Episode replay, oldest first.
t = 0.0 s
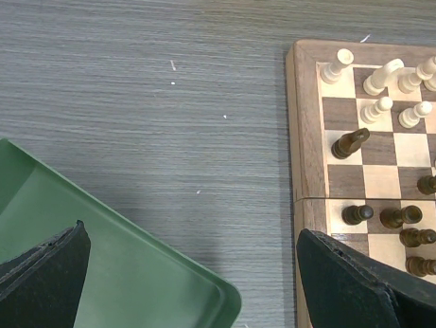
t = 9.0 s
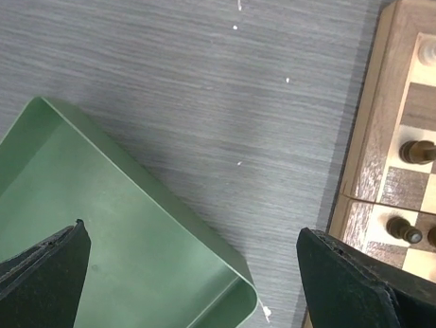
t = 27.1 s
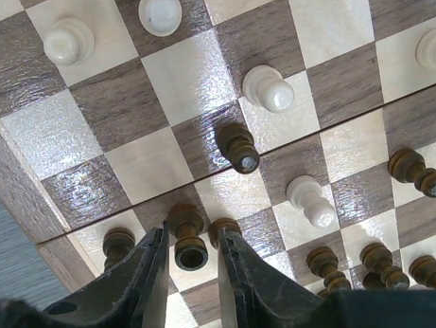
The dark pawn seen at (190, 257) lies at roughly 149 millimeters from the camera.
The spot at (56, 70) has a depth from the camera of 141 millimeters.
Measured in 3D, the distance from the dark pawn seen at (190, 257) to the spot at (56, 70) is 89 millimeters.
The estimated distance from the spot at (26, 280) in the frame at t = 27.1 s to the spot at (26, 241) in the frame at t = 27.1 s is 27 millimeters.
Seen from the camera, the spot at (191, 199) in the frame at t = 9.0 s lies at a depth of 295 millimeters.
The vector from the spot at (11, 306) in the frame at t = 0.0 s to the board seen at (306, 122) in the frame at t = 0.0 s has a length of 270 millimeters.
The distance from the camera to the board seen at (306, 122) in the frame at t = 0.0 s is 315 millimeters.
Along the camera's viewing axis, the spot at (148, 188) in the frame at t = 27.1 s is 167 millimeters out.
